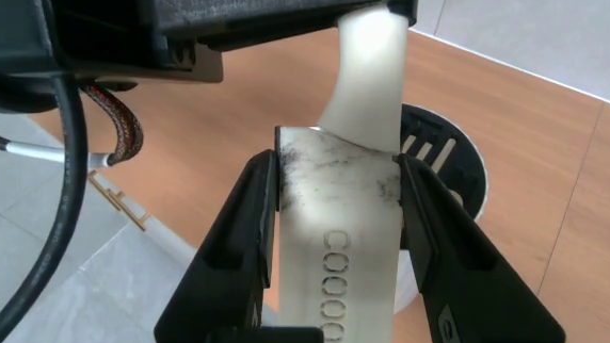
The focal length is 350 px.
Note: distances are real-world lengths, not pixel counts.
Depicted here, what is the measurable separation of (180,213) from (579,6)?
61.4 cm

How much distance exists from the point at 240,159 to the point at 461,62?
0.434m

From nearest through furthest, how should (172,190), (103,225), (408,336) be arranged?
(408,336), (172,190), (103,225)

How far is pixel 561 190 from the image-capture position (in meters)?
0.452

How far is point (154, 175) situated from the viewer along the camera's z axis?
0.506 metres

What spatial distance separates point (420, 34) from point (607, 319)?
516mm

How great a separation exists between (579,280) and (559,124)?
0.257m

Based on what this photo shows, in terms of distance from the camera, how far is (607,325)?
0.349 metres

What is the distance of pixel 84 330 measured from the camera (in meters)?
1.154

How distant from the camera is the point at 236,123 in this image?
0.563 meters

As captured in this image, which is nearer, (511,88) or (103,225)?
(511,88)

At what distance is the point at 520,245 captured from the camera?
16.12 inches

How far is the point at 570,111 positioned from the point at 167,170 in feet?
2.060

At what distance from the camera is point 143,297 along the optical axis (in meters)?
1.185

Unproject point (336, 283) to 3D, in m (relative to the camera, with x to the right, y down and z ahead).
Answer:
(0.013, 0.045, 0.137)

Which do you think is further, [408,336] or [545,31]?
[545,31]

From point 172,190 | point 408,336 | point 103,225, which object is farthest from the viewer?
point 103,225

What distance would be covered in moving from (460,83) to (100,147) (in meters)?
0.603

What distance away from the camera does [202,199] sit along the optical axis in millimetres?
475

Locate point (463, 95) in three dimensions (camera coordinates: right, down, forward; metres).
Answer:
(0.266, -0.128, 0.574)

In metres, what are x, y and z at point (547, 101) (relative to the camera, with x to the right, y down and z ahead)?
(0.394, -0.114, 0.549)

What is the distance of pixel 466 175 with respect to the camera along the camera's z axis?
1.046ft
